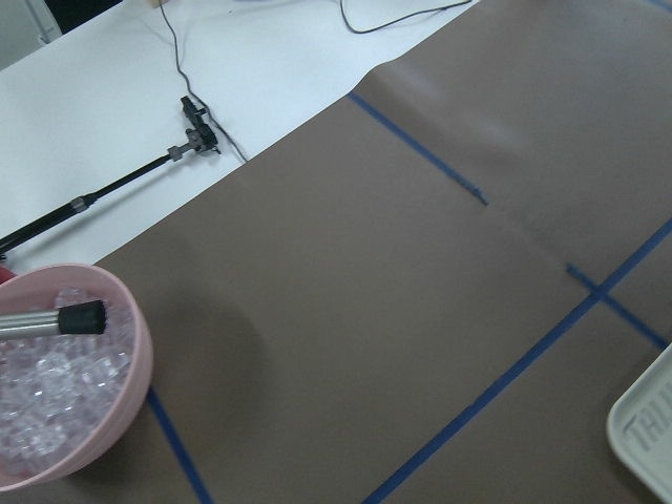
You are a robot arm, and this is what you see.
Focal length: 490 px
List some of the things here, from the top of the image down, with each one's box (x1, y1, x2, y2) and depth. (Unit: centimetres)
- pink bowl: [0, 264, 152, 491]; 48.5 cm
- metal muddler: [0, 300, 106, 341]; 42.2 cm
- white plastic tray: [607, 346, 672, 503]; 41.6 cm

